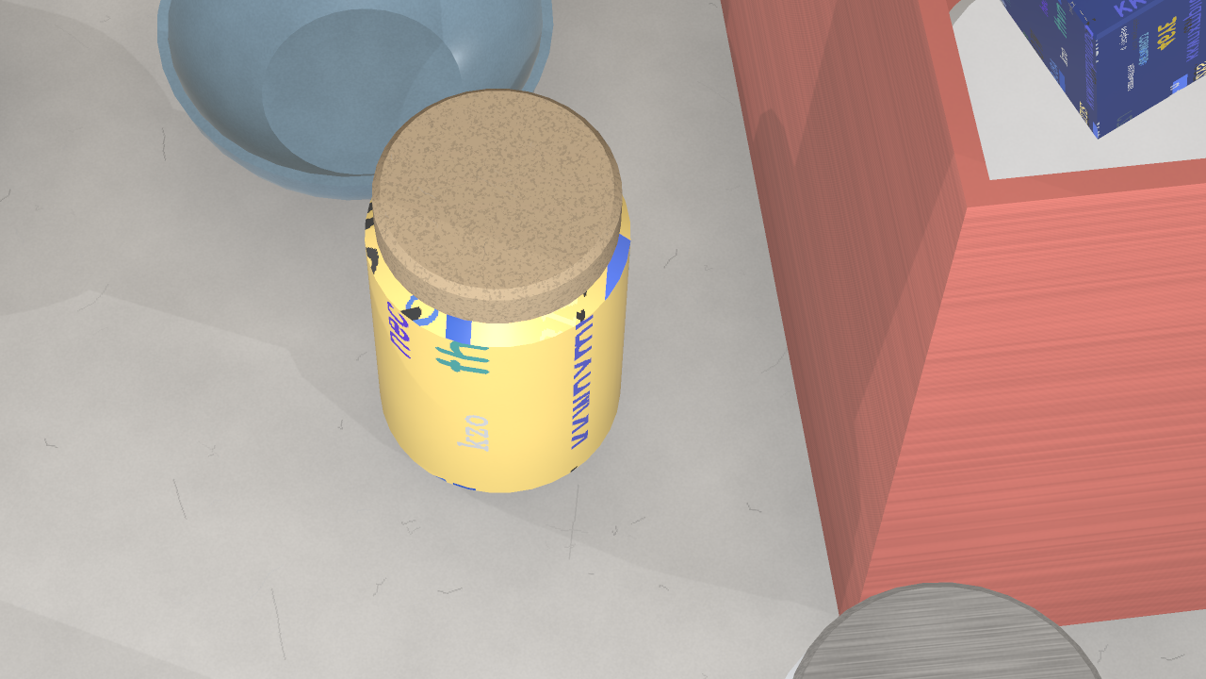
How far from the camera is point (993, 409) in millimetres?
589

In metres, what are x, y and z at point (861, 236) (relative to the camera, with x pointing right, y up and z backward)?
(0.060, 0.024, -0.621)

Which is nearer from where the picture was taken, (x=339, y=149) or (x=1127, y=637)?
(x=1127, y=637)

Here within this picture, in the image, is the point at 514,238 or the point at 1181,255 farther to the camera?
the point at 514,238

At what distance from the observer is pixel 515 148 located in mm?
650

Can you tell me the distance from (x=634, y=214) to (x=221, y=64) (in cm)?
12.7

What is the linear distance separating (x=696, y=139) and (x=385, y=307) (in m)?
0.155

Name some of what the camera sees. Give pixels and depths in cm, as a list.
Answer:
- bowl [337, 75]: 78.3 cm

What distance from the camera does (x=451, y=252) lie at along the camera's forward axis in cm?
63.6

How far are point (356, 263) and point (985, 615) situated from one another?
0.252m

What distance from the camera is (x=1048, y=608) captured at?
0.696 meters

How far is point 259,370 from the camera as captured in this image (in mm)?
740

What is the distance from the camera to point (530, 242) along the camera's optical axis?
0.637 meters

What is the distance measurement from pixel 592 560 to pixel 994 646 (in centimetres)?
16.9

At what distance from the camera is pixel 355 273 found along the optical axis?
2.479ft

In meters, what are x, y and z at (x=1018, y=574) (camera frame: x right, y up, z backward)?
(0.105, -0.059, -0.674)

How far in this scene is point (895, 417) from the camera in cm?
60.3

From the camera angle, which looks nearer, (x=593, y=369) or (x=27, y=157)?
(x=593, y=369)
